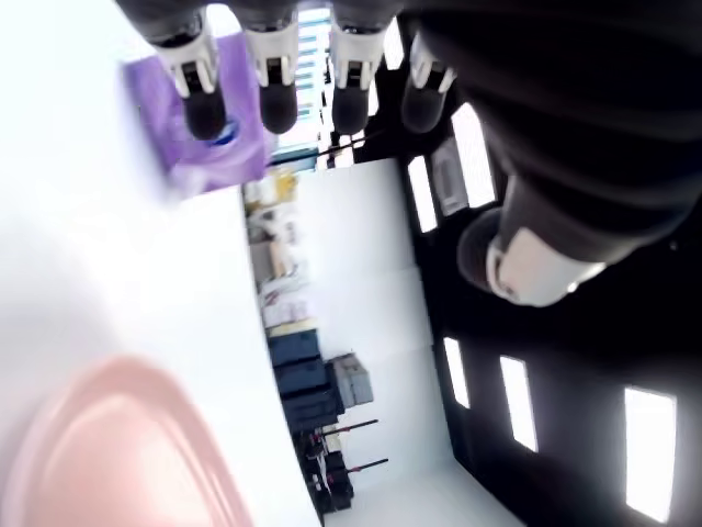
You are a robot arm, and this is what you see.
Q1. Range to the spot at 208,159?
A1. 26.5 cm

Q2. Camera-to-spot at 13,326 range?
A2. 8.5 cm

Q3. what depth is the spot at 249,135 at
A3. 26.1 cm

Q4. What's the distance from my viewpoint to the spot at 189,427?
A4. 15.9 cm

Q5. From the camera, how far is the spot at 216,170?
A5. 27.4 cm

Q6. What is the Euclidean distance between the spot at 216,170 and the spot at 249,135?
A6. 3.2 cm

